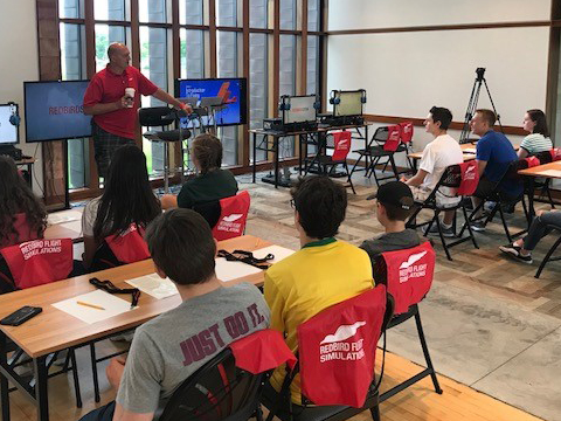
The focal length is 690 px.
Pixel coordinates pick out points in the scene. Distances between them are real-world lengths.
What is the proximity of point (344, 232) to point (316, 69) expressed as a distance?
5.09 meters

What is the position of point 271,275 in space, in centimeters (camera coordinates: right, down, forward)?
(-3, 23, 239)

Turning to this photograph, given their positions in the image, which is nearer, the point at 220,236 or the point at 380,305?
the point at 380,305

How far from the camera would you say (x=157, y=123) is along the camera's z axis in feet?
23.6

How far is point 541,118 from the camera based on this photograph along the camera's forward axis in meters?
6.94

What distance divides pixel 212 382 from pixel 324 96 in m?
9.70

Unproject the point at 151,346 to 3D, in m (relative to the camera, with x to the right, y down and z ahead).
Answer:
(-0.34, 0.36, 1.83)

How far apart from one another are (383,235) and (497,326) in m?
1.69

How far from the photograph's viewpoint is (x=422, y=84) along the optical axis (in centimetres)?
993

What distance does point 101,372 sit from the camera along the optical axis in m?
3.68

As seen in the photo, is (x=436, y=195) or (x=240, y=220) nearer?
(x=240, y=220)

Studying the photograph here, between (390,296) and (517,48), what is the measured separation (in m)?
7.19

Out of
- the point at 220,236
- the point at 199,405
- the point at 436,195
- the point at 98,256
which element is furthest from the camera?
the point at 436,195

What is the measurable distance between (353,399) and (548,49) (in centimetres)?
739

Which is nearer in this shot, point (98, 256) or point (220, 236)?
point (98, 256)

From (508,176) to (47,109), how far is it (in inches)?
178

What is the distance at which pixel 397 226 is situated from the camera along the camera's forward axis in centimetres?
330

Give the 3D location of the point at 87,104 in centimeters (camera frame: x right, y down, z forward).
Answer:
(-175, -96, 620)

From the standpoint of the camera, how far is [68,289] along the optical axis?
8.97 ft

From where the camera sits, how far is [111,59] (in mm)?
6180

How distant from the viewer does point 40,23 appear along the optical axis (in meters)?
7.34

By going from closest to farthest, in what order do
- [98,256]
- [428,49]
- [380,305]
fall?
[380,305] < [98,256] < [428,49]

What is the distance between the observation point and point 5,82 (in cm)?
721
